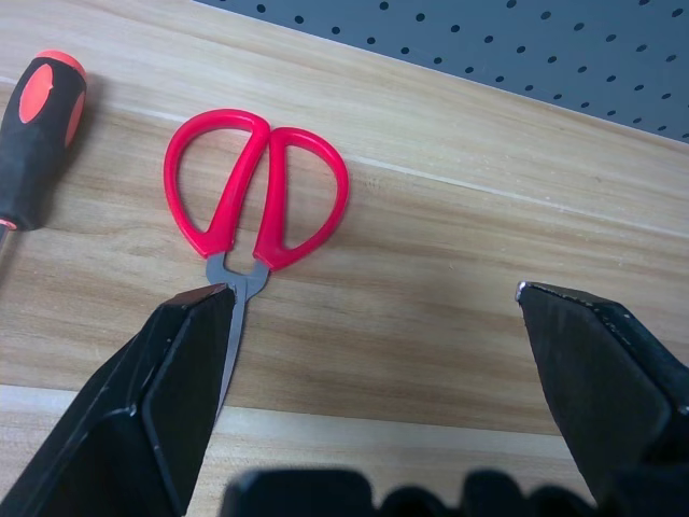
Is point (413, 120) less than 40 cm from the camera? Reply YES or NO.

YES

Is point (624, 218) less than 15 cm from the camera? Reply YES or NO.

NO

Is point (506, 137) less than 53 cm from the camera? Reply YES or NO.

YES

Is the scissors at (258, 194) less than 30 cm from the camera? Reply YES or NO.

YES

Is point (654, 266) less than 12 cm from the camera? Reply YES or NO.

NO

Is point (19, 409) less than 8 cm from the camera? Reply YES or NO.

NO

